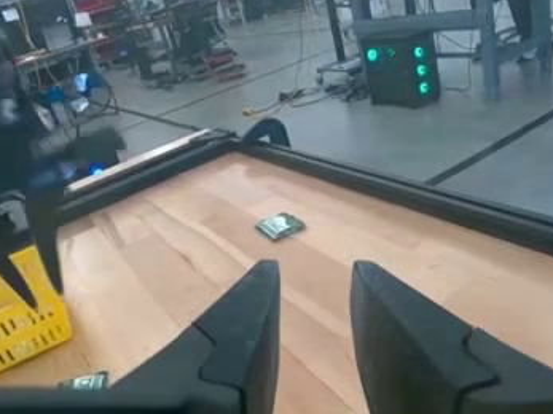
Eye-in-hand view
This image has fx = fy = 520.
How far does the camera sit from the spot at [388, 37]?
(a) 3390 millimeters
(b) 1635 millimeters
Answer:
(a)
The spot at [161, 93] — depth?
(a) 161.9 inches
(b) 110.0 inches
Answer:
(a)
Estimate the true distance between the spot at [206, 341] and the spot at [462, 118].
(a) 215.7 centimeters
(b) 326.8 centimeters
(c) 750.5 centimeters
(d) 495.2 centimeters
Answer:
(b)
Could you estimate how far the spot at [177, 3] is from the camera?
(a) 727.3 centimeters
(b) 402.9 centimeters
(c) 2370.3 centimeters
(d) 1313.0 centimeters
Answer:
(b)
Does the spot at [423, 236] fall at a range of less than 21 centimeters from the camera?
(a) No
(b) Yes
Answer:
(a)
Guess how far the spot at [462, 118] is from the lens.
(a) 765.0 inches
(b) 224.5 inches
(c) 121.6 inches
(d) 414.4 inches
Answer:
(c)
